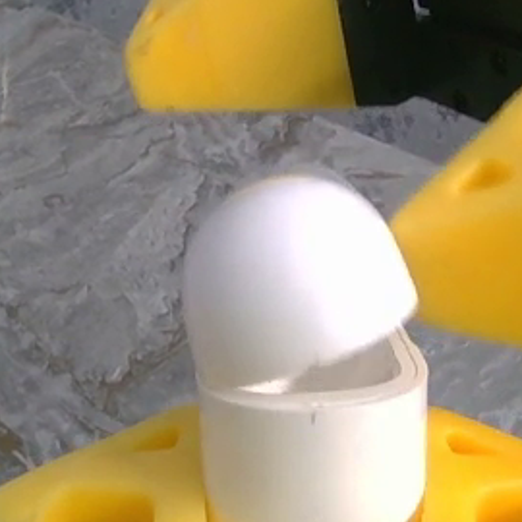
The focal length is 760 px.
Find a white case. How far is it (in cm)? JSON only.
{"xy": [312, 461], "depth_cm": 5.7}
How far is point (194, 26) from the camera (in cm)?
16.4
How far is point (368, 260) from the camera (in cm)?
6.2
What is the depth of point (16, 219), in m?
0.462
